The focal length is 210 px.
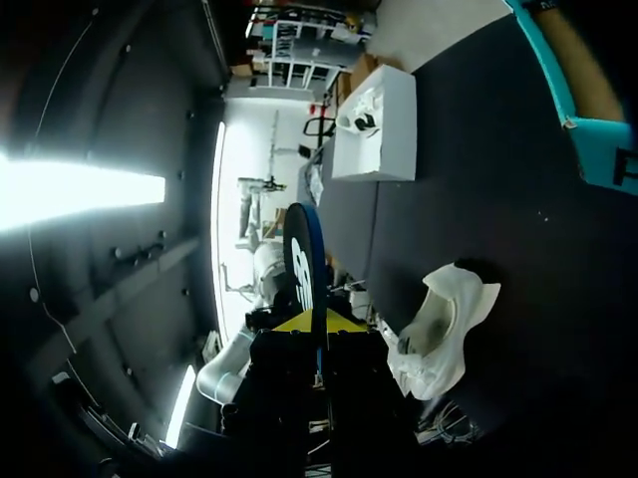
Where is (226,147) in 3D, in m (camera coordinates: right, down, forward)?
(-2.227, -2.059, 4.355)

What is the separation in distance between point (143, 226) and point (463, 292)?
4044mm

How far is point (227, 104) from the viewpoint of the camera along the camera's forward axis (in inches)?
160.35

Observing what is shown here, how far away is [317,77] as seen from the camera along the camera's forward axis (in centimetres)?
400.6

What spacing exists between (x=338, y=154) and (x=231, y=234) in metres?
4.66

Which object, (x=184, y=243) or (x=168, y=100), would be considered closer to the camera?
(x=168, y=100)

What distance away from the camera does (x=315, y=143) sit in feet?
15.70

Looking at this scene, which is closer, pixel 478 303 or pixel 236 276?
pixel 478 303

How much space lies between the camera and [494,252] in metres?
0.24

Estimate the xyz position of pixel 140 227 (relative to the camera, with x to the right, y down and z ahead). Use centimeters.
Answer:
(-301.6, -11.9, 256.4)

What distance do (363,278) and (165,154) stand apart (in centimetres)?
443.1

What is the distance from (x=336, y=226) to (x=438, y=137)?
29.04 inches

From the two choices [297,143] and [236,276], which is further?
[236,276]

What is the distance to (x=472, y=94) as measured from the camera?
24.0 centimetres

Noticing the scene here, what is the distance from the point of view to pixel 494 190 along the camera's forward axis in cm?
23.7

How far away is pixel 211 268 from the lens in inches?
189.26

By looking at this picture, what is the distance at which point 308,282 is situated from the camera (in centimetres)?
13.0
